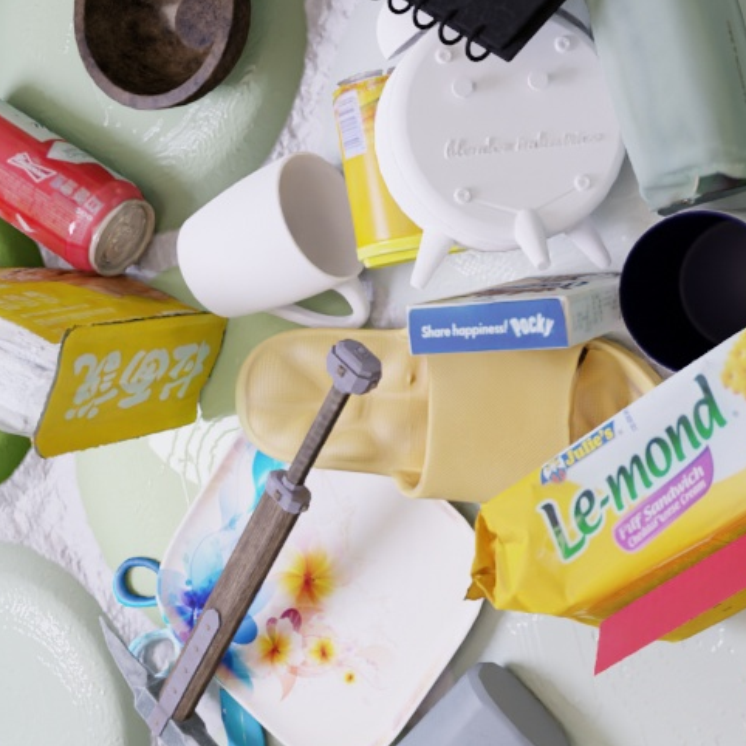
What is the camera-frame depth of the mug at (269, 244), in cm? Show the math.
Edges: (179, 274), (350, 208)
Real span across the view ≈ 10.9 cm
Apparent span = √((350 - 179)² + (274 - 208)²) = 183 px
Focal length ≈ 1420 px
Distance from the camera = focal length · real span / apparent span = 1420 · 10.9 / 183 = 84.6 cm
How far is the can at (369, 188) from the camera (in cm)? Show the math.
Edges: (359, 74), (393, 266)
Real span across the view ≈ 11.0 cm
Apparent span = √((393 - 359)² + (266 - 74)²) = 195 px
Distance from the camera = focal length · real span / apparent span = 1420 · 11.0 / 195 = 80.1 cm
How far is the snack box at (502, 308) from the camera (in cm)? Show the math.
Edges: (407, 321), (619, 307)
Real span across the view ≈ 10.7 cm
Apparent span = √((619 - 407)² + (321 - 307)²) = 212 px
Distance from the camera = focal length · real span / apparent span = 1420 · 10.7 / 212 = 71.7 cm
